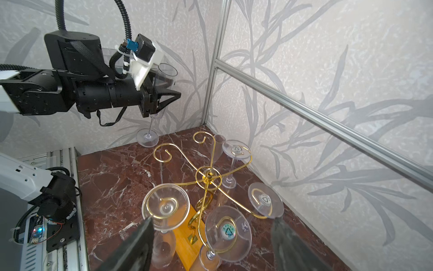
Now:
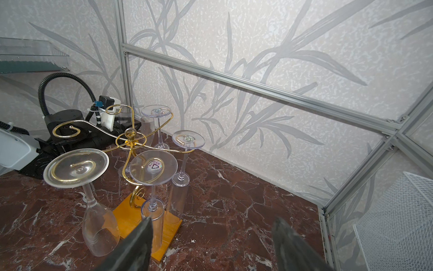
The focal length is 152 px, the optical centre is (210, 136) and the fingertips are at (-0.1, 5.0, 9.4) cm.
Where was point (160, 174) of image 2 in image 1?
[232, 244]
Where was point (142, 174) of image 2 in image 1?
[216, 239]
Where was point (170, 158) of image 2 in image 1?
[244, 224]
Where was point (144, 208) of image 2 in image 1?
[203, 251]
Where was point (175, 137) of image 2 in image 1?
[251, 191]
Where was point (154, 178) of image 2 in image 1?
[226, 248]
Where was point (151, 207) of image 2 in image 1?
[209, 254]
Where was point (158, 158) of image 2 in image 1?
[232, 220]
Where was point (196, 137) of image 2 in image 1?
[272, 197]
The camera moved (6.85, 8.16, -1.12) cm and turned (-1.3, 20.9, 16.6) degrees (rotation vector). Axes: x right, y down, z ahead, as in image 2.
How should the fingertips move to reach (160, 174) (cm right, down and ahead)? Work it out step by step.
Same point in image 1: (232, 244)
Lens distortion: small
Corrected for the turn = (232, 244) rotated by (1.3, -20.9, -16.6) degrees = (206, 234)
Disparity in y = 234 - 174 = 60 px
Pixels from centre = 234 - 136 = 98 px
Depth = (focal length × move down - pixels from centre × move ahead) / disparity = (152 × 8.16 - 98 × (-1.12)) / 60 = (1240.32 - (-109.76)) / 60 = 1350.08 / 60 = 22.5 cm
Right of the camera ≈ -7.5 cm
Down from the camera ≈ 5.2 cm
Offset = (right, down, depth) - fingertips = (-7.5, 5.2, 22.5) - (-0.1, 5.0, 9.4) = (-7.4, 0.2, 13.1) cm
Between the fingers? no
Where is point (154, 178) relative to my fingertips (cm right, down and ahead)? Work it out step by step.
Same point in image 1: (226, 248)
Lens distortion: small
Corrected for the turn = (226, 248) rotated by (1.3, -20.9, -16.6) degrees = (201, 241)
Disparity in y = 241 - 178 = 63 px
Pixels from centre = 241 - 136 = 105 px
Depth = (focal length × move down - pixels from centre × move ahead) / disparity = (152 × 8.16 - 105 × (-1.12)) / 63 = (1240.32 - (-117.6)) / 63 = 1357.92 / 63 = 21.6 cm
Right of the camera ≈ -8.0 cm
Down from the camera ≈ 5.6 cm
Offset = (right, down, depth) - fingertips = (-8.0, 5.6, 21.6) - (-0.1, 5.0, 9.4) = (-7.9, 0.6, 12.2) cm
Between the fingers? no
